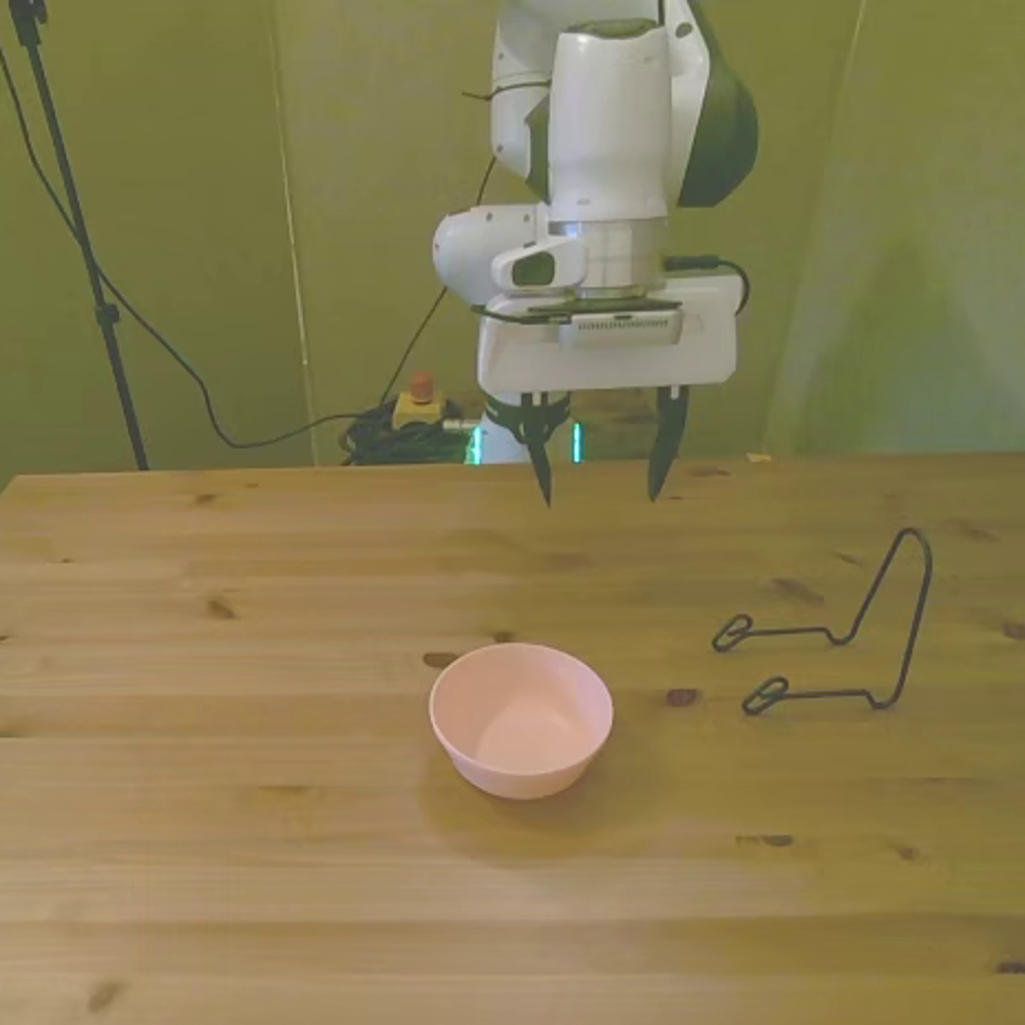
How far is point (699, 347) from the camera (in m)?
0.664
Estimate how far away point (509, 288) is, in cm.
64.1
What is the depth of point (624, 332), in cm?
66.5
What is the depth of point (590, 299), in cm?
64.8
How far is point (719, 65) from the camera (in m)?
0.690
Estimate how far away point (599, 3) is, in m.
0.766
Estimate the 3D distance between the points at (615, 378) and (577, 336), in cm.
4.4
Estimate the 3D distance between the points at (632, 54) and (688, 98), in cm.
11.0
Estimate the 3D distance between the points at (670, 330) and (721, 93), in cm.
18.2
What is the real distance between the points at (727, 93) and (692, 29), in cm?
9.5
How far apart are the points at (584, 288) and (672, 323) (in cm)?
8.0
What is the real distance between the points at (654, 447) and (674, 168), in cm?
21.4
